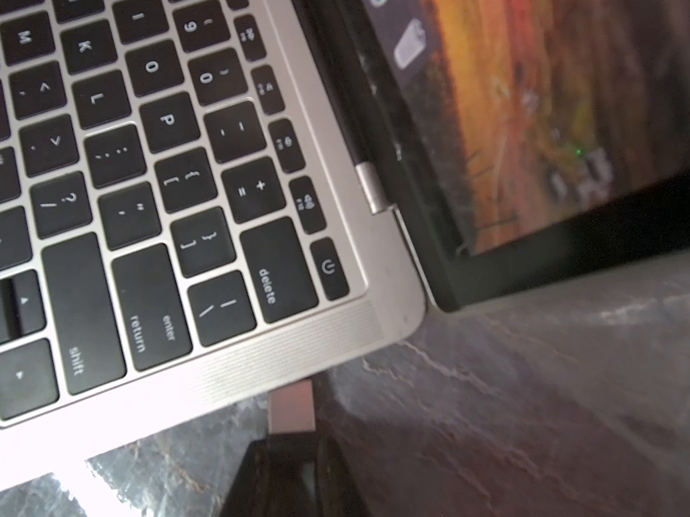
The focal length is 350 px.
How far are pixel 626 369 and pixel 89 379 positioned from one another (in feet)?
0.516

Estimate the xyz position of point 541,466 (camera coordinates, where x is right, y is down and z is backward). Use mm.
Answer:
(55, 56, -110)

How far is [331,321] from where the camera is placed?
9.9cm

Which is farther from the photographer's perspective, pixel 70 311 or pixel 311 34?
pixel 311 34

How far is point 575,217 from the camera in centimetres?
7.0

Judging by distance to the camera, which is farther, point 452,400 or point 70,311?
point 452,400

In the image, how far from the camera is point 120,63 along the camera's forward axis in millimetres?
102

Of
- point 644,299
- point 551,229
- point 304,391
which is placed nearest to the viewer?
point 551,229

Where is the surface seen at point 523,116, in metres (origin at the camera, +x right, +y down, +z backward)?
(0.033, -0.025, -0.073)

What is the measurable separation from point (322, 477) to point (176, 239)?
0.229ft

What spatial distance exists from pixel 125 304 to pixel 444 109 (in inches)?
3.77

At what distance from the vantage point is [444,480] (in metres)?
0.105

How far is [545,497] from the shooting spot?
0.109m

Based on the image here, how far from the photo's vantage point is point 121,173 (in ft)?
0.314

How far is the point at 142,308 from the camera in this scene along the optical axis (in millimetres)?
90

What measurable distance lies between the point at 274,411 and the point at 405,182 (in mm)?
69

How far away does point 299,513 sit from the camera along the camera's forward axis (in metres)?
0.067

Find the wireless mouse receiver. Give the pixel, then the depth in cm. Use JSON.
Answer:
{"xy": [291, 412], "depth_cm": 9.4}
